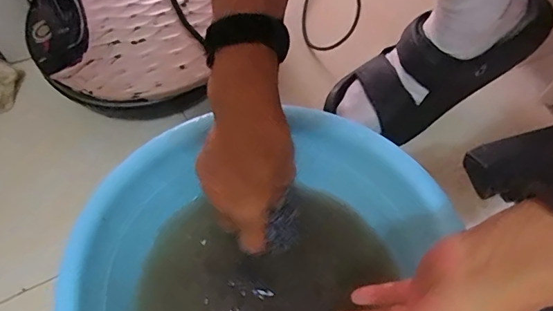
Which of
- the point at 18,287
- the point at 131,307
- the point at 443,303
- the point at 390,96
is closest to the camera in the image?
the point at 443,303

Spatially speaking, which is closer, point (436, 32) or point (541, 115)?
point (436, 32)

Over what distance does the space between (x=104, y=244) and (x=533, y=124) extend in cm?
54.8

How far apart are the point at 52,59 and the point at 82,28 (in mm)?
48

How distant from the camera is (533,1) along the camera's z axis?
1.721 ft

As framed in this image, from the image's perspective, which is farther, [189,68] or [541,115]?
[541,115]

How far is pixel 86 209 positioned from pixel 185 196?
0.356ft

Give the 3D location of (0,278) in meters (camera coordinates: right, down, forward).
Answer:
(-0.310, 0.138, 0.465)

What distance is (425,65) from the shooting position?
528mm

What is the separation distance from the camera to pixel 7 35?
0.581 meters

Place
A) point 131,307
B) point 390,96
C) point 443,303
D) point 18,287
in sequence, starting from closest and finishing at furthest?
point 443,303, point 131,307, point 18,287, point 390,96

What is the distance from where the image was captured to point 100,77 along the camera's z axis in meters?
0.479

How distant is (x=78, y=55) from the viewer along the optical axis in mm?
487

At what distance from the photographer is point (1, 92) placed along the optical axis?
1.818ft

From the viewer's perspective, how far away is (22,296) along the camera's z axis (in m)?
0.453

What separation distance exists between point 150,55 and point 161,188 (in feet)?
0.513

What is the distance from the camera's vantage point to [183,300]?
41.8 centimetres

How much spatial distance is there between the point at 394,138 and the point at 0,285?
48.7cm

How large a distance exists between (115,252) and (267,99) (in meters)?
0.195

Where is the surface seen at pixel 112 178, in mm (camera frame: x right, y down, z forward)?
(-146, 21, 380)

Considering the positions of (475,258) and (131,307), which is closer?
(475,258)

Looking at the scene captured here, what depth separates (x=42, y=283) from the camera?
463 millimetres

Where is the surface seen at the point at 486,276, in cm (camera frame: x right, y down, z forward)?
(12.0, 7.0, 25.6)
